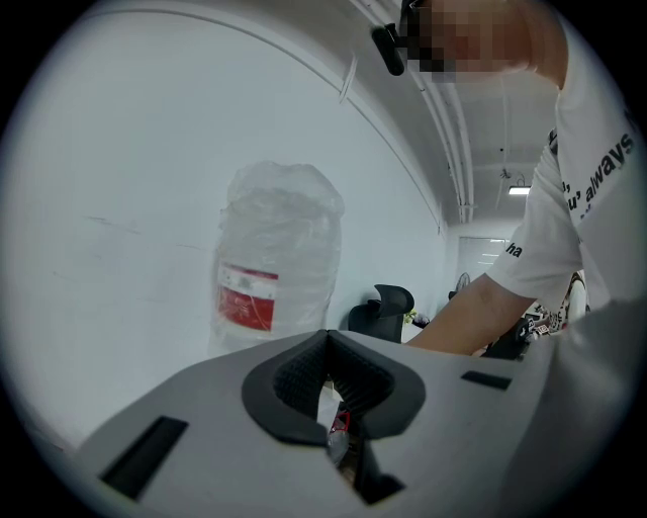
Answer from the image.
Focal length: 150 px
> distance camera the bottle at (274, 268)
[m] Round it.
Approx. 0.22 m.
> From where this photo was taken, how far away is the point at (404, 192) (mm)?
Approx. 1119 mm.
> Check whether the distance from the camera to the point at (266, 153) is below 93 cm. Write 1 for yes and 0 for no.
1
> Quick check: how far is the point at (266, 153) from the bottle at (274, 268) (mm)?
Approx. 416 mm.
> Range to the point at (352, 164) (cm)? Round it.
Approx. 68 cm.
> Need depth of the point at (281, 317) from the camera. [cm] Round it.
Approx. 23 cm.
